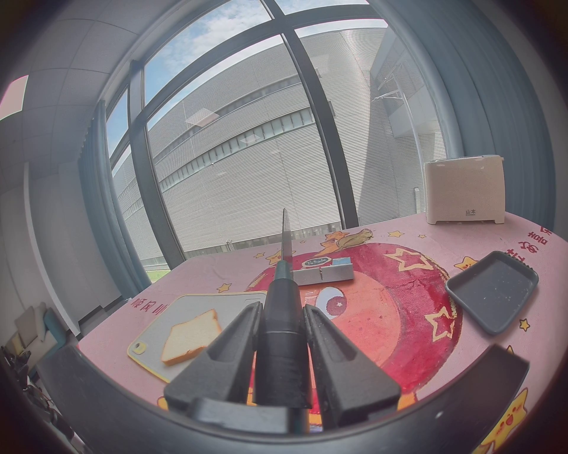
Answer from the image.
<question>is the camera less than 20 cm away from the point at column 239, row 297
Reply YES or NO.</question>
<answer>NO.</answer>
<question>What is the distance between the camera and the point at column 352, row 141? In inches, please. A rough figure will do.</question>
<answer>Approximately 27 in.</answer>
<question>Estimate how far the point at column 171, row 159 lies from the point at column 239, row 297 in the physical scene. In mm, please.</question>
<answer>They're about 1309 mm apart.</answer>
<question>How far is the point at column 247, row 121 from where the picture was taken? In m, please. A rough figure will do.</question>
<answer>That's 0.81 m.</answer>
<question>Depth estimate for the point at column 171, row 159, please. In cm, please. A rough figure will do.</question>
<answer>Around 102 cm.</answer>
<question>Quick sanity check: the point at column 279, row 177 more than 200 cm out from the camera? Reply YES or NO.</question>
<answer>NO.</answer>
